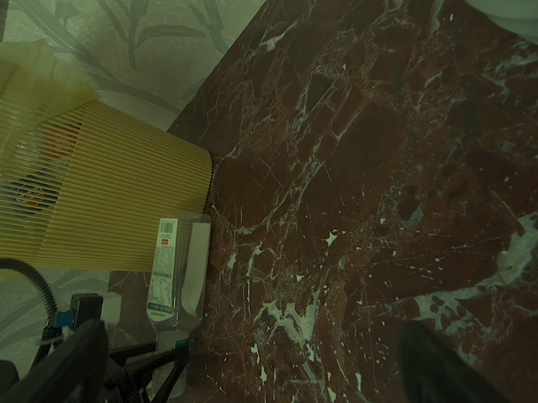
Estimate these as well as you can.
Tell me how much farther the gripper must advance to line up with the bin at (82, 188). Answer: Roughly 26.7 cm ahead of the tips.
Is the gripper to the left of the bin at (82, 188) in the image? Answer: Nope.
